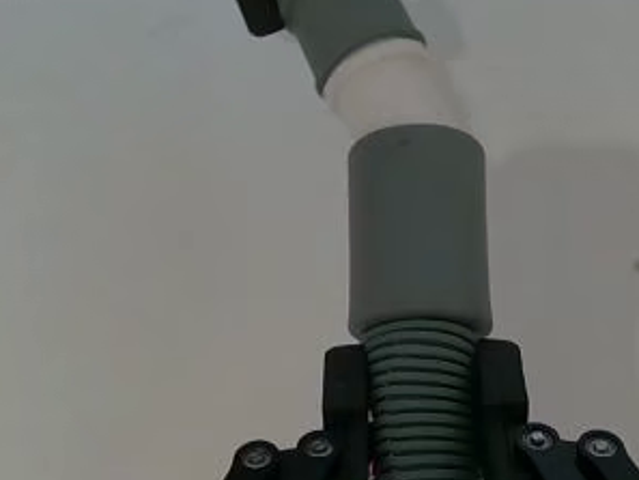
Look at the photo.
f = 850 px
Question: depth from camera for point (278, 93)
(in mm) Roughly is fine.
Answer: It's 270 mm away.

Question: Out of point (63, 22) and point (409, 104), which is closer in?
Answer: It looks like point (409, 104) is nearer.

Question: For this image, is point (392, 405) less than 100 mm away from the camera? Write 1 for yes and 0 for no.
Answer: 0

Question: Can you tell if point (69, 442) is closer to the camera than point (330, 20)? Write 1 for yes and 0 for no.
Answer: 0

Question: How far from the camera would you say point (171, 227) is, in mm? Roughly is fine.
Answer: Its depth is about 254 mm.

